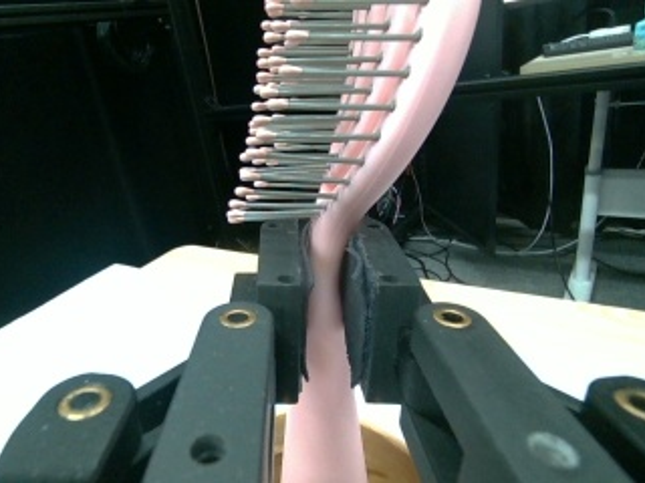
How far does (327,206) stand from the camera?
3.76 inches

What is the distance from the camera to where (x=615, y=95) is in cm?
128.9

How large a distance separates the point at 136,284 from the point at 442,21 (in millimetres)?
418

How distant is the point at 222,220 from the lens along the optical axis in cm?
138.3

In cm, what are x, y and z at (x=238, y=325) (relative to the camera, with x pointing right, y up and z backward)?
(-1.4, -1.4, -7.1)

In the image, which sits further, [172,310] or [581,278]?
[581,278]

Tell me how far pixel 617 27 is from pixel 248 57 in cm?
97.4

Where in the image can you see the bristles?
(303, 151)

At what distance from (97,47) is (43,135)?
272 millimetres

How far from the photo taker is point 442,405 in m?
0.06

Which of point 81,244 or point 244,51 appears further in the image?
point 244,51

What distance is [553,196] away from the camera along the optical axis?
1.47 metres

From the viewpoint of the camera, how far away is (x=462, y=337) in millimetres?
69

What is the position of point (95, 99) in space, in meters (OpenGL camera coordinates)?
(-0.588, 0.369, -1.085)

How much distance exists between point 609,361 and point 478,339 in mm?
264

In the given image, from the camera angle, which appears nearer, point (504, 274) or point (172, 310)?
point (172, 310)

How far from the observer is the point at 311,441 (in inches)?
3.85

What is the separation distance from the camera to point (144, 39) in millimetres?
1174
